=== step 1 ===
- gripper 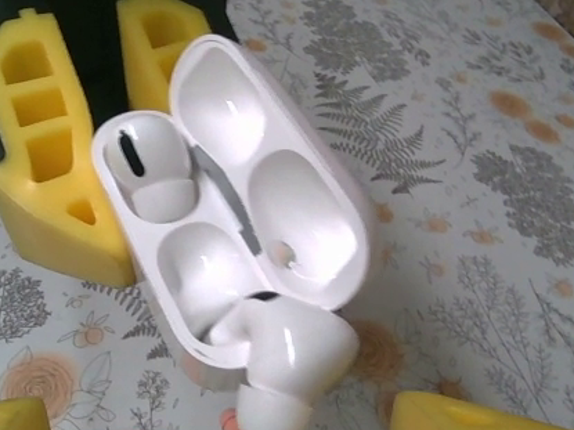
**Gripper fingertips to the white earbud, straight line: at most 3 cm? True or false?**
false

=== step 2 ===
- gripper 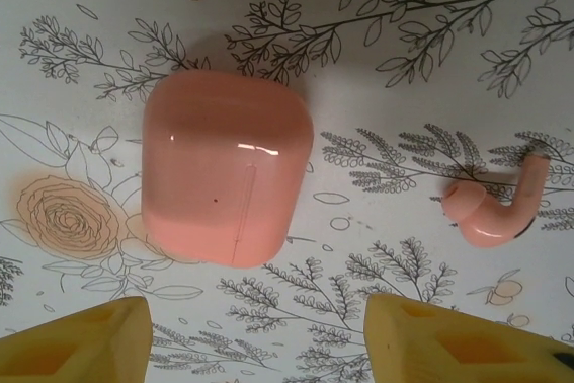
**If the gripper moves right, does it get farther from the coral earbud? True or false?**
false

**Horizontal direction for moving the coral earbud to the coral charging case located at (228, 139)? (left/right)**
left

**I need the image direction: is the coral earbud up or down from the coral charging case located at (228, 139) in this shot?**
down

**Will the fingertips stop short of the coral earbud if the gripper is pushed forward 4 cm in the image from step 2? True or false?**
false

